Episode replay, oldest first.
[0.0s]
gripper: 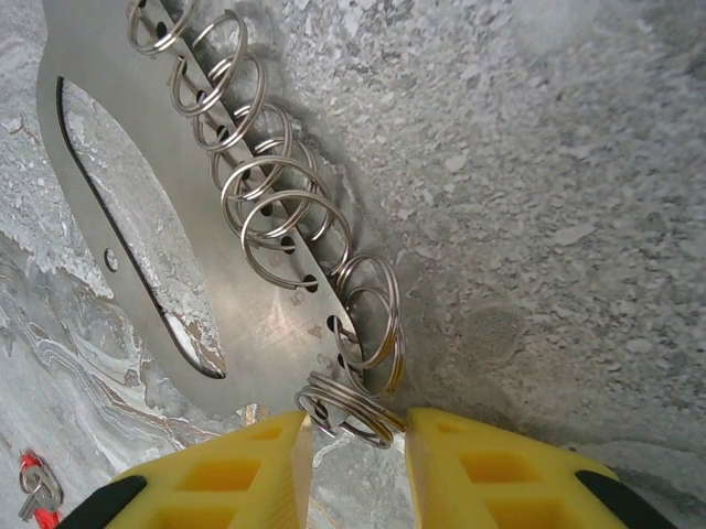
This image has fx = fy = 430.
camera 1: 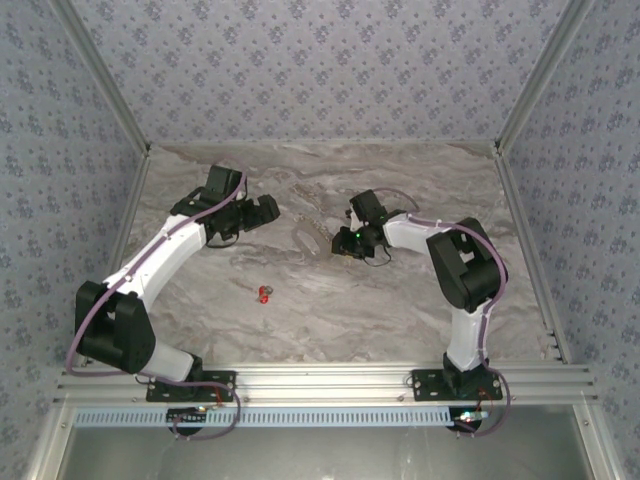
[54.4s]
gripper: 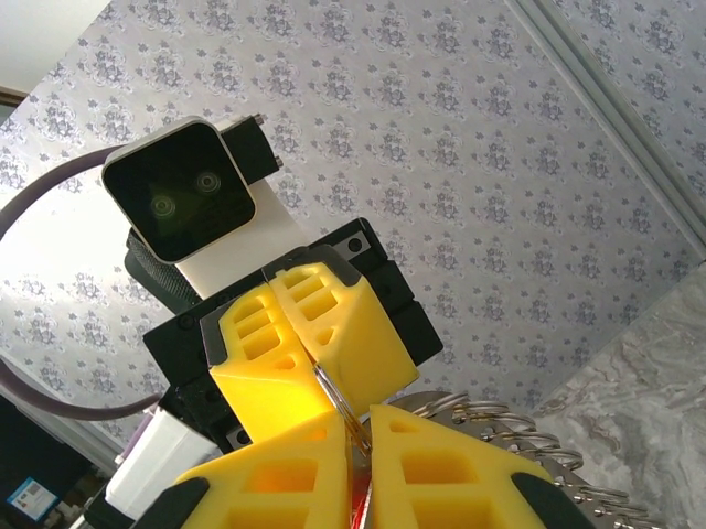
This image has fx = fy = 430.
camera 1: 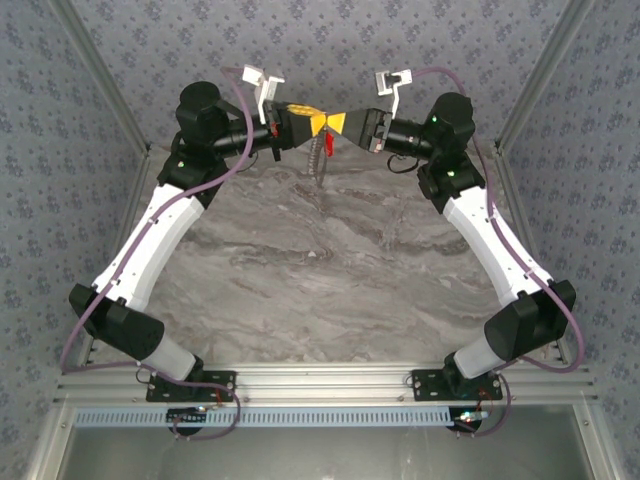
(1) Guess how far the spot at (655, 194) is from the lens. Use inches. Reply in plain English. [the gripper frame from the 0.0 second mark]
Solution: 2.5 inches or so.
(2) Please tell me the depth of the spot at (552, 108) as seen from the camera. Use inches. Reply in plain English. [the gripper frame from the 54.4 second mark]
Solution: 27.5 inches from the camera.
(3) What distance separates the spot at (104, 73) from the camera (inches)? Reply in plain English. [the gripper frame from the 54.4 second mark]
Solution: Around 25.6 inches.
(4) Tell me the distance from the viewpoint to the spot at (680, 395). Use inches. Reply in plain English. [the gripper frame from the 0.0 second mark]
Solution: It's 2.6 inches away.
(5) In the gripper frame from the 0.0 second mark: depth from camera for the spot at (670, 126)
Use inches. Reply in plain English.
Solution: 2.4 inches.
